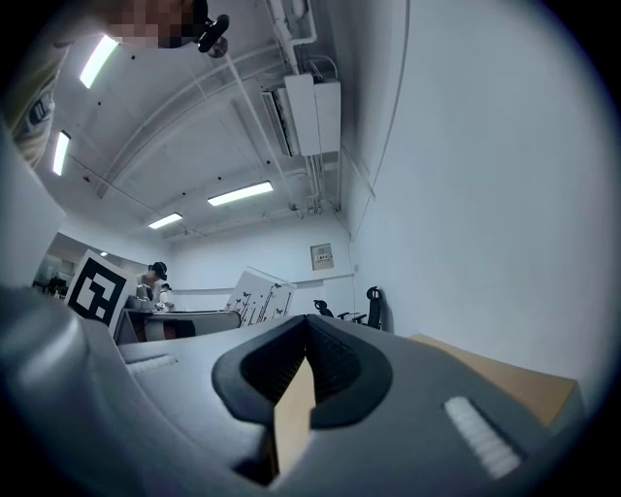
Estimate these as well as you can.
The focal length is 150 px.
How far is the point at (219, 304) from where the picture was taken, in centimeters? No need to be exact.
Approximately 303 cm.
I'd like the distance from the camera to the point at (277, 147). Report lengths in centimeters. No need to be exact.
Approximately 192 cm.
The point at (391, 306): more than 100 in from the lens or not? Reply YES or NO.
NO.
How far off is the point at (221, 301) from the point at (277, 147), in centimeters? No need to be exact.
Approximately 337 cm.
